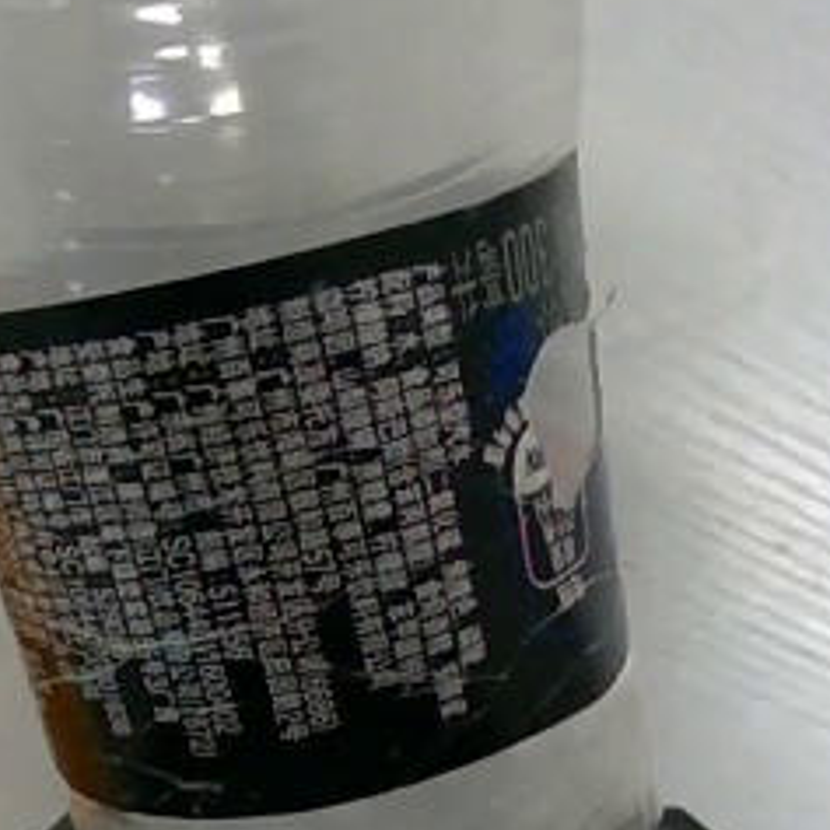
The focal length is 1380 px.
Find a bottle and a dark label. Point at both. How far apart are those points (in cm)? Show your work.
Bottle: pixel (194, 64), depth: about 10.2 cm
Dark label: pixel (295, 502), depth: about 10.5 cm
Difference in the image plane: about 3.3 cm
Depth difference = 10.5 - 10.2 = 0.3 cm
Total distance = sqrt(difference in the image plane^2 + depth difference^2) = sqrt(3.3^2 + 0.3^2) = 3.3 cm
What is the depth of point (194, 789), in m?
0.113
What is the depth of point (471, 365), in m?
0.106
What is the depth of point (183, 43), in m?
0.102
